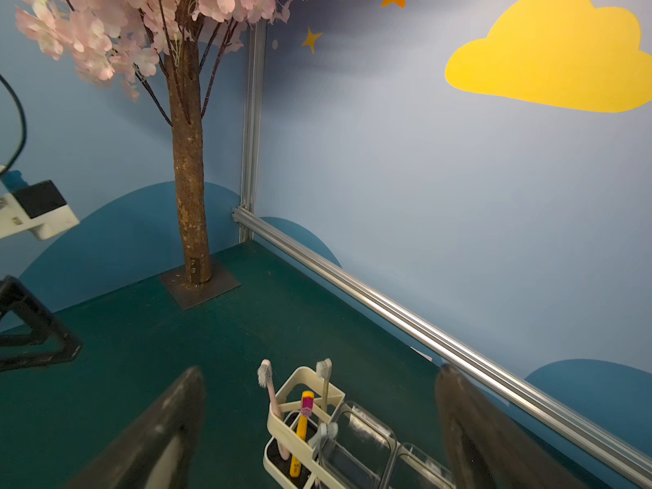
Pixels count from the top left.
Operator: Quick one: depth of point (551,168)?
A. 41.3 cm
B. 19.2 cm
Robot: A
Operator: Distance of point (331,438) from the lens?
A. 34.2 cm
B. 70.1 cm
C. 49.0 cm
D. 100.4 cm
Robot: A
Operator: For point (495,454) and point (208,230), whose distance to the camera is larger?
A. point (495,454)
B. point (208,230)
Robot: B
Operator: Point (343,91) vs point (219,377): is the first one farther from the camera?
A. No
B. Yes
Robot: B
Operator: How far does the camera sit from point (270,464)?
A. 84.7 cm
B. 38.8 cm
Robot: B
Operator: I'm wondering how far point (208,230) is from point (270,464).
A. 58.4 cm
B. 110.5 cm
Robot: A
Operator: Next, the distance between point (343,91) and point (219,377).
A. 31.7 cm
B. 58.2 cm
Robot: B
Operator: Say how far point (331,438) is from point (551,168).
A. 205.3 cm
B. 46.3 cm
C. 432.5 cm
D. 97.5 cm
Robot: B
